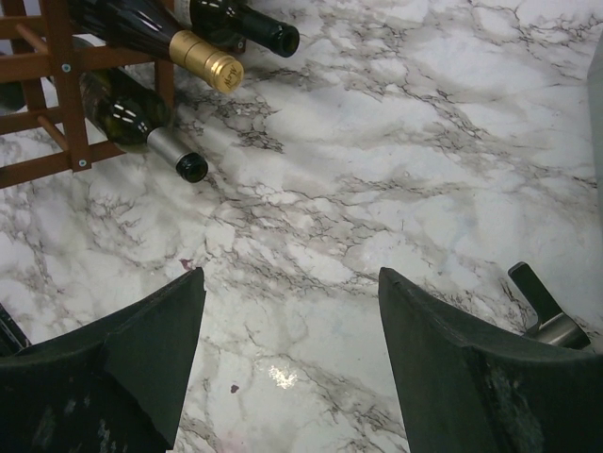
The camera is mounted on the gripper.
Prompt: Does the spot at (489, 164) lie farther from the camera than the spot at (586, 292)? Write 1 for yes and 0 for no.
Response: 1

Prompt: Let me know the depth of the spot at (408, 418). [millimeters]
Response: 106

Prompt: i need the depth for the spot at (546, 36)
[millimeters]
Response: 355

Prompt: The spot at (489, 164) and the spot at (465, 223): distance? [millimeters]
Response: 60

